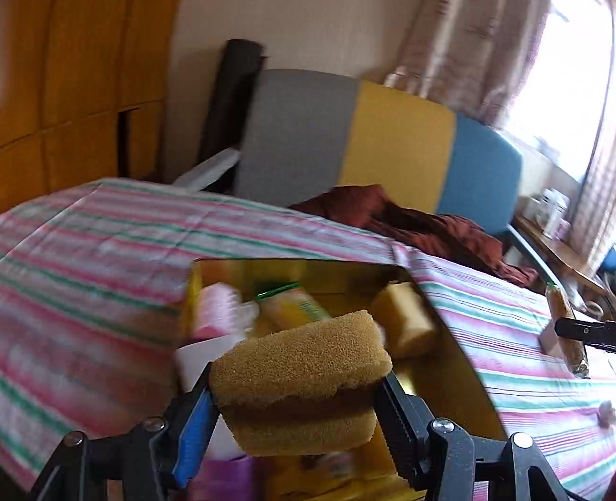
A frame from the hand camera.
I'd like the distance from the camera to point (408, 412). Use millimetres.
73 mm
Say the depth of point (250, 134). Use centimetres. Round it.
100 cm
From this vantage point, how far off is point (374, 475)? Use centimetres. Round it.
14 cm
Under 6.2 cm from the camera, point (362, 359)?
nope
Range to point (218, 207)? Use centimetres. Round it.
55 cm
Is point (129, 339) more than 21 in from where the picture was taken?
nope
